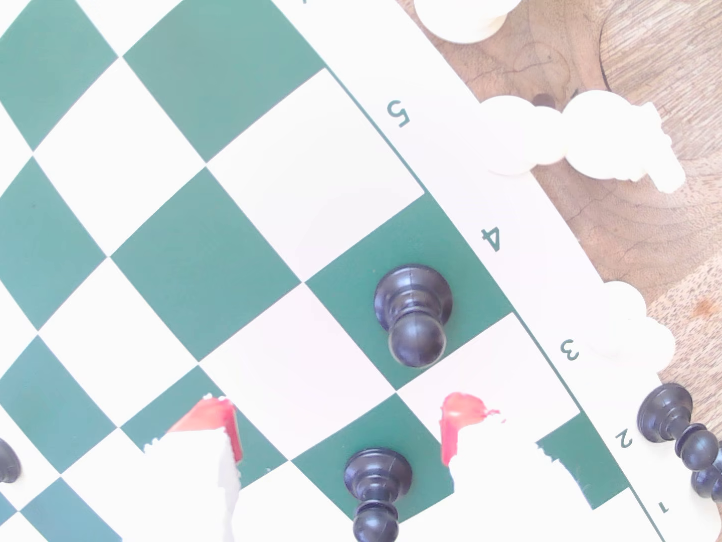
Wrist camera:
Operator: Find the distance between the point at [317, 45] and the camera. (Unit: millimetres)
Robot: 134 mm
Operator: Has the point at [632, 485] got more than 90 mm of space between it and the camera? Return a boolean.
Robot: true
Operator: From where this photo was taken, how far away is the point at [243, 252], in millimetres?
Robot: 149 mm
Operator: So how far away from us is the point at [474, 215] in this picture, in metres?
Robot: 0.145 m
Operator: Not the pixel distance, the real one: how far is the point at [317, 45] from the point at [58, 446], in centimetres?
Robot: 14.4 cm
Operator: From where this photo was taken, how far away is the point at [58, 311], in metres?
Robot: 0.156 m
